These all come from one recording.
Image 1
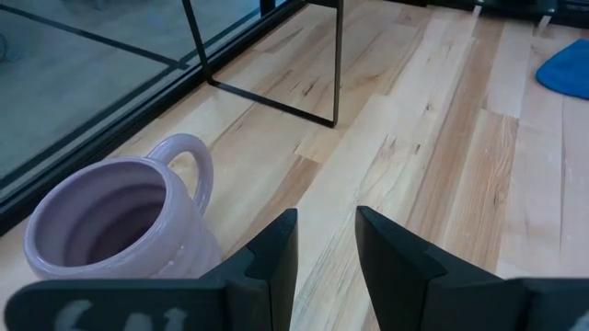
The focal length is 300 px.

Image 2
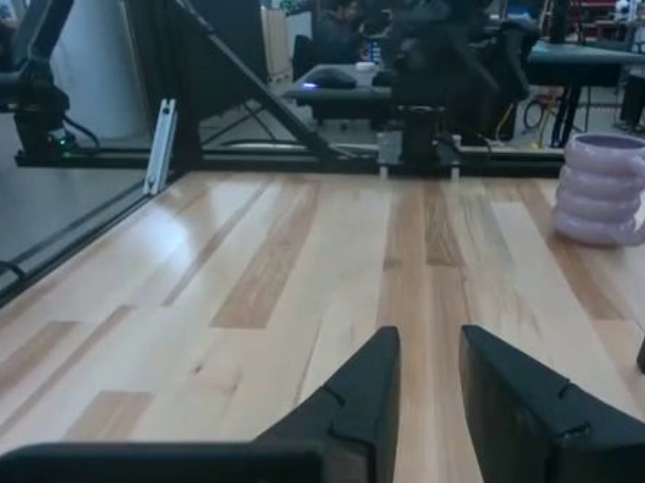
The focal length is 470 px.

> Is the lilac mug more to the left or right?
Right.
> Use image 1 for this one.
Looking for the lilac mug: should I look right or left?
Left.
